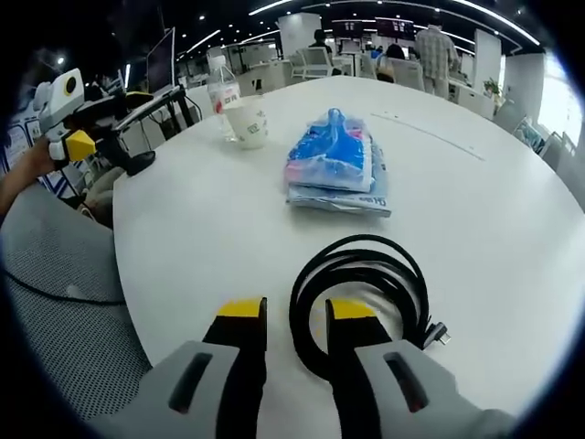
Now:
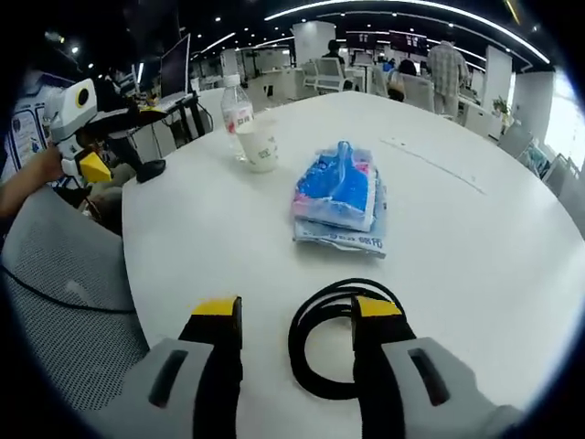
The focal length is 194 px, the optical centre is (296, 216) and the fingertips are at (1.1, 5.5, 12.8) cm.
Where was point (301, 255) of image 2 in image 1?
[297, 219]
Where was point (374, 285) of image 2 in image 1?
[380, 241]
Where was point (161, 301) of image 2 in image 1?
[152, 288]
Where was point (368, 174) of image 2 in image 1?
[363, 139]
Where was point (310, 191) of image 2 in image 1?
[302, 157]
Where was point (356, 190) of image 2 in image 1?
[352, 151]
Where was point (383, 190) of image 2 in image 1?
[380, 153]
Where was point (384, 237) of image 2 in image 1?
[386, 196]
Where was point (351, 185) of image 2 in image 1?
[345, 147]
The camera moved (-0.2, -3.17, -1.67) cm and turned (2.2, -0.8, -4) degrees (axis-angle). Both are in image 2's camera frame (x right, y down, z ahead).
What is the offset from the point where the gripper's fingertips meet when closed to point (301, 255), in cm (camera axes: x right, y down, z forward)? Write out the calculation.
In image 1: (297, 219)
Lens distortion: small
With the camera's turn undone = (297, 219) rotated by (-2.2, 0.8, 4) degrees = (299, 227)
Parallax in y = 227 - 255 = -28 px
Pixels from centre = 227 - 216 = 11 px
Depth = (focal length · move down - pixels from centre · move ahead) / parallax = (194 · (-3.17) - 11 · (-1.67)) / (-28) = (-614.98 - (-18.37)) / (-28) = -596.61 / (-28) = 21.3 cm
Right of the camera = (x - centre x) · depth / focal length = (301 - 296) · 21.3 / 194 = 0.5 cm
Down from the camera = (y - centre y) · depth / focal length = (255 - 216) · 21.3 / 194 = 4.3 cm
From the fingertips = (right, down, depth) - fingertips = (0.5, 4.3, 21.3) - (1.1, 5.5, 12.8) = (-0.6, -1.2, 8.5) cm
Would closing now pinch that exact spot? no
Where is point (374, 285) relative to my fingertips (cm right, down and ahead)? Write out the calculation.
In image 1: (380, 241)
Lens distortion: too large to triangulate
Depth ≈ 17.0 cm
Right of the camera ≈ 7.6 cm
Down from the camera ≈ 6.8 cm
From the fingertips = (right, down, depth) - fingertips = (7.6, 6.8, 17.0) - (1.1, 5.5, 12.8) = (6.5, 1.3, 4.2) cm
Would closing now pinch that exact spot? no
